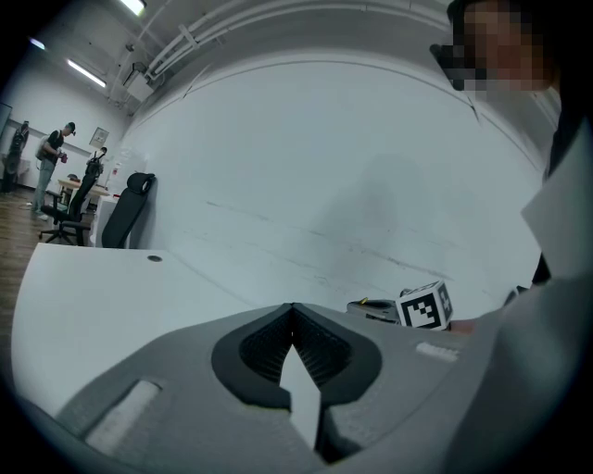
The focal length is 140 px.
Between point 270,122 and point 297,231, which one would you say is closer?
point 297,231

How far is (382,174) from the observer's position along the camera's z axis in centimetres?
41.7

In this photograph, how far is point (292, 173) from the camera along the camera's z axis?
0.491m

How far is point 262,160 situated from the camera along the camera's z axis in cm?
52.8

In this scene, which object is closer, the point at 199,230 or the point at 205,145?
the point at 199,230

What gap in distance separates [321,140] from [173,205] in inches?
33.16

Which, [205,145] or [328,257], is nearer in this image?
[328,257]

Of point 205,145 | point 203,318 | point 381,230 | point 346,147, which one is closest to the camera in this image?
point 381,230

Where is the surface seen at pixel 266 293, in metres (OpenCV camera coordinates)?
(-0.103, 0.203, 0.462)

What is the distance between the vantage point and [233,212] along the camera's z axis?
1.738 feet

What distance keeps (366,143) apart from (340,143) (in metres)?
0.100

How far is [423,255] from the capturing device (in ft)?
1.180

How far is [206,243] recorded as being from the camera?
54.7cm

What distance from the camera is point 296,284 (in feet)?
1.453

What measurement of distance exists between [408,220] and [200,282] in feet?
2.756

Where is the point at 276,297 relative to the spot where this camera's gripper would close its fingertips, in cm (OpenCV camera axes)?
(-7.4, 16.1, 34.2)

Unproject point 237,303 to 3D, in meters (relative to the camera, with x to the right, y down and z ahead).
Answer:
(-0.222, 0.261, 0.480)

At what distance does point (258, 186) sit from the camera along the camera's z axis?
0.517 metres

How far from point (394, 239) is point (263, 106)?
86.4cm

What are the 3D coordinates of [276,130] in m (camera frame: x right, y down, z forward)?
(-0.086, -0.463, 0.532)

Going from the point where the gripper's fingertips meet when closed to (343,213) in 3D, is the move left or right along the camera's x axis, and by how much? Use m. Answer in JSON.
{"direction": "right", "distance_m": 0.145}

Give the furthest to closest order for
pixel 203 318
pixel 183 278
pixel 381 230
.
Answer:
pixel 183 278 → pixel 203 318 → pixel 381 230

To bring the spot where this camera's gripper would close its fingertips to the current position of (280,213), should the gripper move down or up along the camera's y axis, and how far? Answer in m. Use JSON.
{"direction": "up", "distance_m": 0.130}

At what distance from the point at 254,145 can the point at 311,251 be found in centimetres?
52.2

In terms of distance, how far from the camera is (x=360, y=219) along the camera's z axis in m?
0.420

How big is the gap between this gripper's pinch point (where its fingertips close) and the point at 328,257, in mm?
335

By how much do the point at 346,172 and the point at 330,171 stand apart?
5.5 cm
